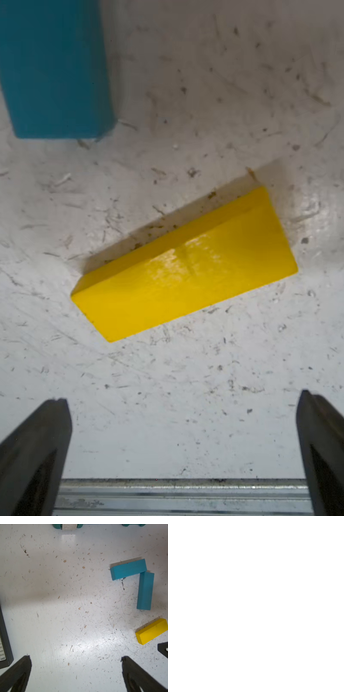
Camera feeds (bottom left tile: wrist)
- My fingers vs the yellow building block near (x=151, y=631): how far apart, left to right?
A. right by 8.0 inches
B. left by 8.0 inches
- A
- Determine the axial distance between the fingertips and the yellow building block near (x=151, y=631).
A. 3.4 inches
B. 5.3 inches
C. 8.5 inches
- B
